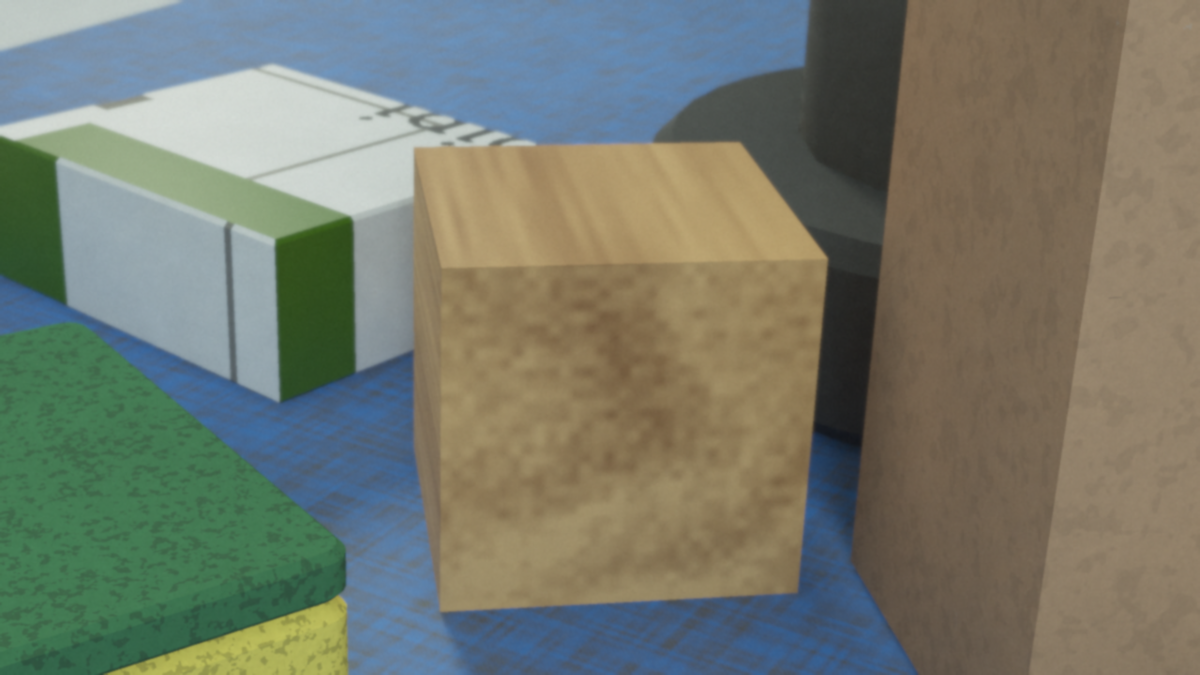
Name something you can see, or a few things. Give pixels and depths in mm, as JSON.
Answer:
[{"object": "box", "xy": [230, 221], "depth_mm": 308}]

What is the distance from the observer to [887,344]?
25.1 centimetres

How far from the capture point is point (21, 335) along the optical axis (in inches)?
9.52

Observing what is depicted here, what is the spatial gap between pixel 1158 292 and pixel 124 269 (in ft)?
0.648

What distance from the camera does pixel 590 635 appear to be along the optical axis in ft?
0.825

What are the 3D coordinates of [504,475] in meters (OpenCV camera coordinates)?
(-0.013, 0.018, 0.249)

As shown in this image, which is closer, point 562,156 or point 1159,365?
point 1159,365

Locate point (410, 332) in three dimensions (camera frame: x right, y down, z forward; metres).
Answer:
(-0.033, -0.001, 0.332)

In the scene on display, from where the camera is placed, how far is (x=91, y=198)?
33.1cm

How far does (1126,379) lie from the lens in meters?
0.196

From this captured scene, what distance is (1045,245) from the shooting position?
20.0 cm

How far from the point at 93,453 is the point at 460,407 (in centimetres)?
5.0

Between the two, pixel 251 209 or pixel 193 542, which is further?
pixel 251 209

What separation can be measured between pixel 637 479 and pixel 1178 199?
0.292ft

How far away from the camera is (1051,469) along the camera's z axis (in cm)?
20.1

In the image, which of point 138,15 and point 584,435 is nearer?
point 584,435

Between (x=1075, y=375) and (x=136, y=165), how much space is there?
194 millimetres

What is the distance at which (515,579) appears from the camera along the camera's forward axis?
10.04 inches
